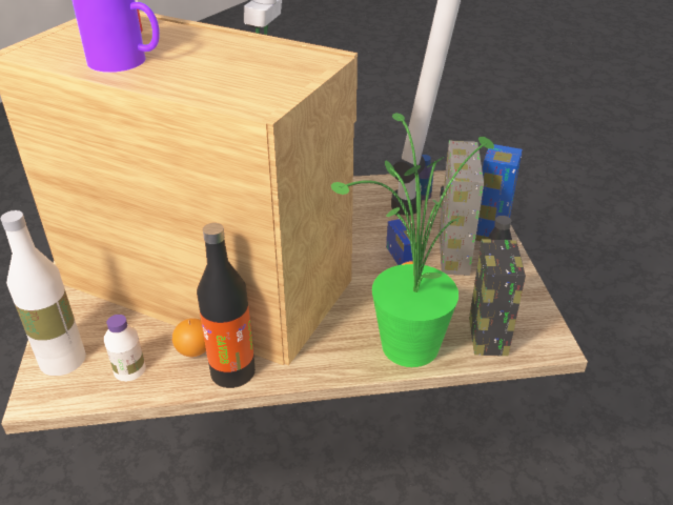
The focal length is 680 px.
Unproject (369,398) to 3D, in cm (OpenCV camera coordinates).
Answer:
(9.7, 42.5, 199.5)

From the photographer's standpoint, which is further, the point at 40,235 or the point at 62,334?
the point at 40,235

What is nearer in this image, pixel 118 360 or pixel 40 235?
pixel 118 360

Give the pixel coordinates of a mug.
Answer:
(114, 34)

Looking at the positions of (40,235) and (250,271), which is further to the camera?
(40,235)

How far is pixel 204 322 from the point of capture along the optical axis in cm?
107.4

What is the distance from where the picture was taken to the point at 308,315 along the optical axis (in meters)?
1.209

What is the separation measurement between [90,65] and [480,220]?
2.658ft

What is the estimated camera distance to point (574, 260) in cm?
250.3

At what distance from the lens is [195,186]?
1.037 m

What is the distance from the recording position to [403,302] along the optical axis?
3.680 feet

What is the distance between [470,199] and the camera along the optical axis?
1.269 meters

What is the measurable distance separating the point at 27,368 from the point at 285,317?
1.503 feet

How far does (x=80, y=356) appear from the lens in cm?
118.8

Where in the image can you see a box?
(496,297)

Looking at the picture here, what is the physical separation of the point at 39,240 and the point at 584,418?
79.21 inches

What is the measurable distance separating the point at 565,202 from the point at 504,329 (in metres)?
1.807

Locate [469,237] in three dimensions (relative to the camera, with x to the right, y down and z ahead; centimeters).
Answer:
(25.9, -3.0, 132.1)

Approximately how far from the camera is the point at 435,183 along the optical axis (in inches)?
65.32
